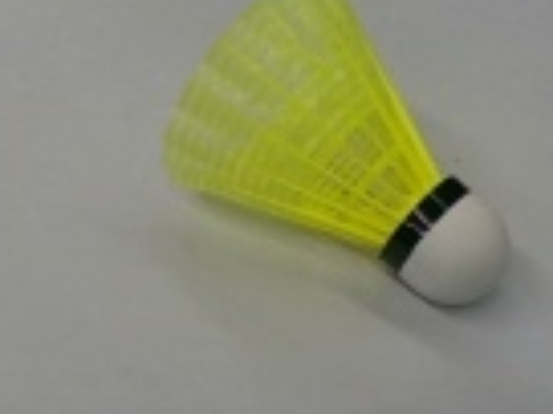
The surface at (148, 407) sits 19.6 cm from the camera.
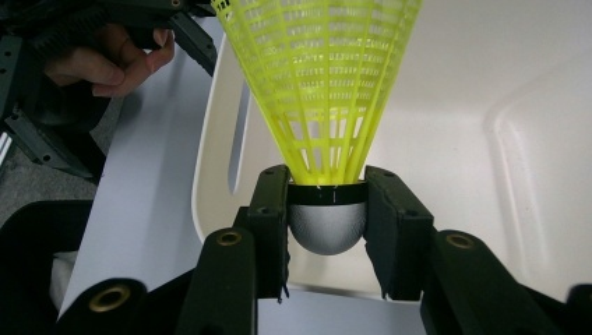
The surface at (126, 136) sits 30.6 cm from the camera.
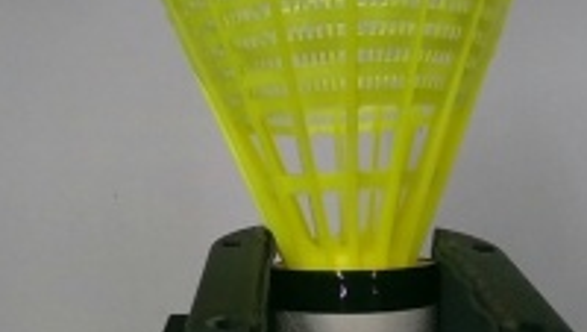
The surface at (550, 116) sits 26.8 cm from the camera.
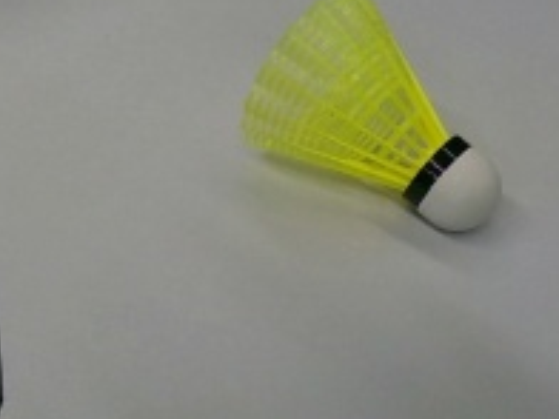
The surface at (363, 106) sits 19.8 cm from the camera.
